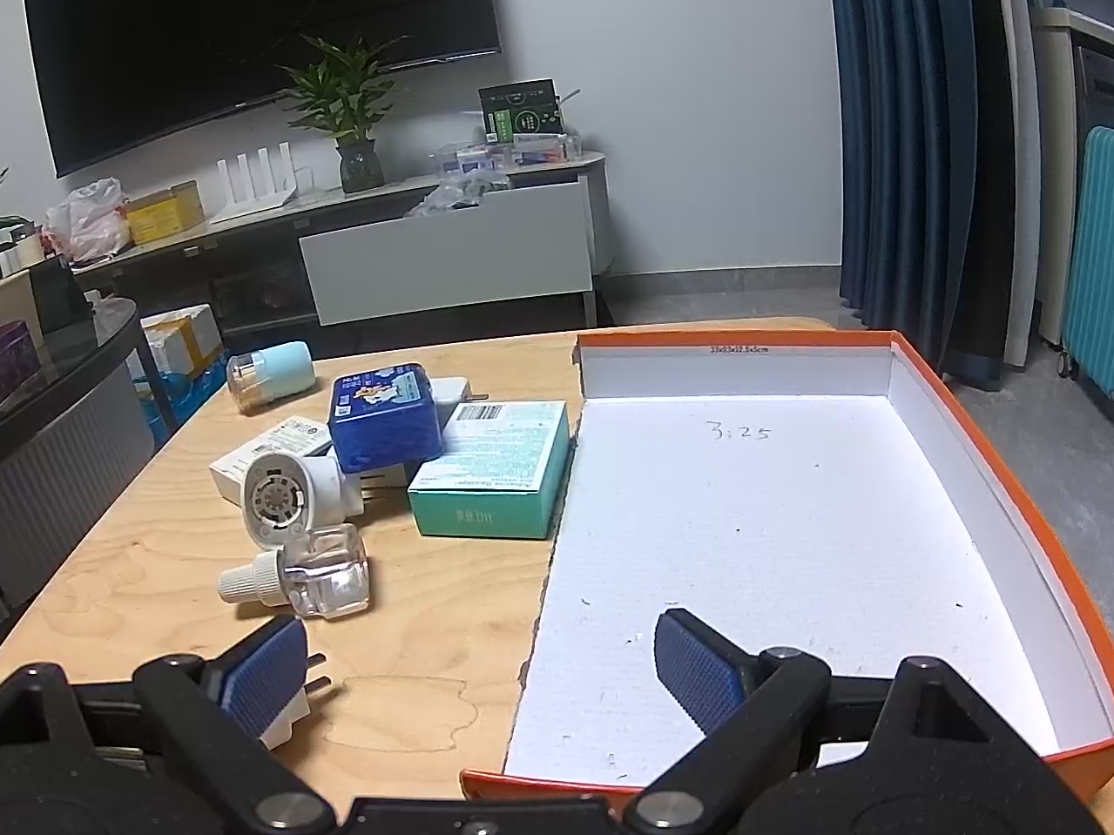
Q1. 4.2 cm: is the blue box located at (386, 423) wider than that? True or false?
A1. True

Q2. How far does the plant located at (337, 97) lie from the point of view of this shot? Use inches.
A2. About 50.2 in

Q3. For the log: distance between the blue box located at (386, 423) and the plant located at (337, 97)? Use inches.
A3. About 50.4 in

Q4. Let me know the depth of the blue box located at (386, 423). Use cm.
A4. About 33.4 cm

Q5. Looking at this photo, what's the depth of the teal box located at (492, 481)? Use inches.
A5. About 12.5 in

